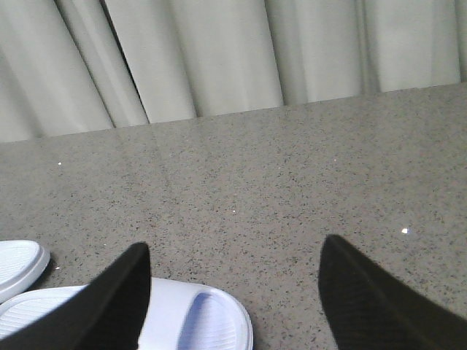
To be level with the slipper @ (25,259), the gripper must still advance 23 centimetres.
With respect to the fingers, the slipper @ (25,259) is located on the left.
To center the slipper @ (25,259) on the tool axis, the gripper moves 22 centimetres left and 15 centimetres down.
